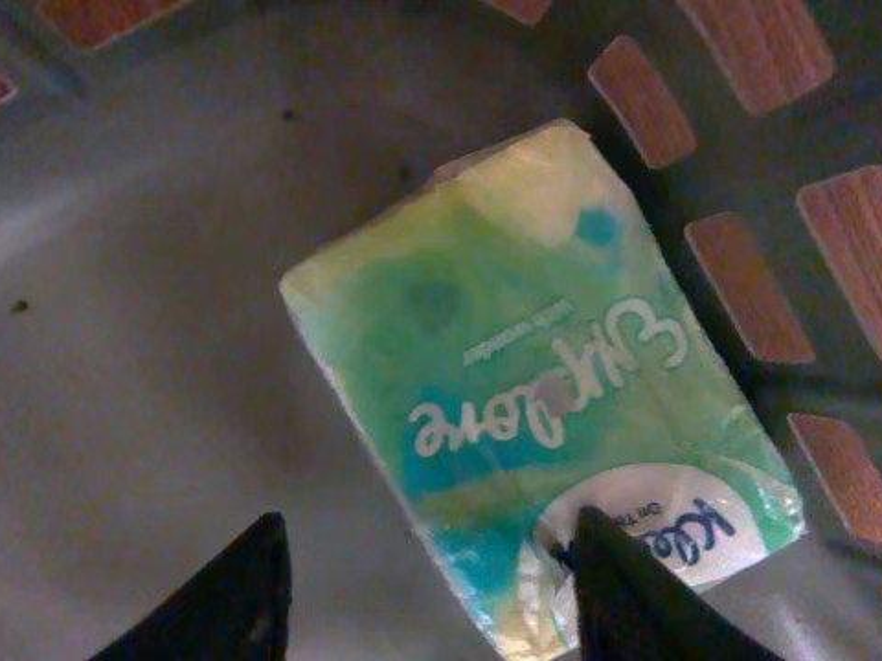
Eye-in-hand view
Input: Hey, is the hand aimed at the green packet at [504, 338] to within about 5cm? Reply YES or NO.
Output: YES
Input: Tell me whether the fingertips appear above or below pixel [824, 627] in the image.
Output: Above.
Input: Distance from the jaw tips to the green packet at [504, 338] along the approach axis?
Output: 1.2cm.
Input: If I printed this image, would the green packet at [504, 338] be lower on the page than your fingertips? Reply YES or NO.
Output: NO.
